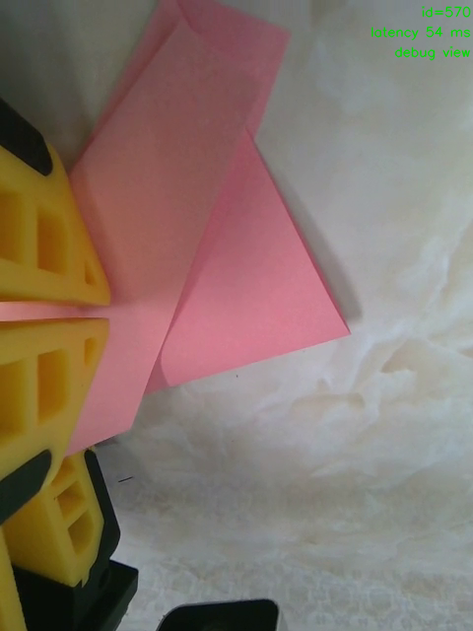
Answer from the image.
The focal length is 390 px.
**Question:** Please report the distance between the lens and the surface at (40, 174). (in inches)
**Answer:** About 2.4 inches.

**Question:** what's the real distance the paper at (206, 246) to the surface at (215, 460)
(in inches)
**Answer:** About 4.0 inches.

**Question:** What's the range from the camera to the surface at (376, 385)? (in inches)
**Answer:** About 4.5 inches.

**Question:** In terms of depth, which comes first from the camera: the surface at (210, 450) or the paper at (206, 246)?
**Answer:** The paper at (206, 246).

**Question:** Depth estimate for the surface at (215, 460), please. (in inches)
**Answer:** About 6.1 inches.

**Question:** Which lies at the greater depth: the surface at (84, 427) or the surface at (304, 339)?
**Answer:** The surface at (84, 427).

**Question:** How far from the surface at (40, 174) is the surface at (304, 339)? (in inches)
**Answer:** About 2.7 inches.

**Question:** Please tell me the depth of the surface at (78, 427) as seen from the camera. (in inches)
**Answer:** About 4.7 inches.

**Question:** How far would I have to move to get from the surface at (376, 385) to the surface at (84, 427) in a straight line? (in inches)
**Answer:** About 3.6 inches.

